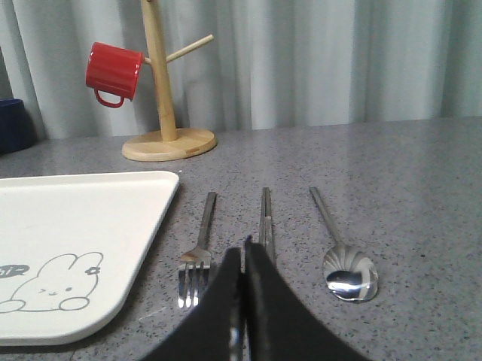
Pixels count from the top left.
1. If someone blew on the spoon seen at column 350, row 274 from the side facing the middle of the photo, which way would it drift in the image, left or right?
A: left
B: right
B
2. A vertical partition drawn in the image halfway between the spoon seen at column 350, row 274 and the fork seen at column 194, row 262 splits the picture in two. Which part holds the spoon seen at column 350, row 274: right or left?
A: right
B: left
A
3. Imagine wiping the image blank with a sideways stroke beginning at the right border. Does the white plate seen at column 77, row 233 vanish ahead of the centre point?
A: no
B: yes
A
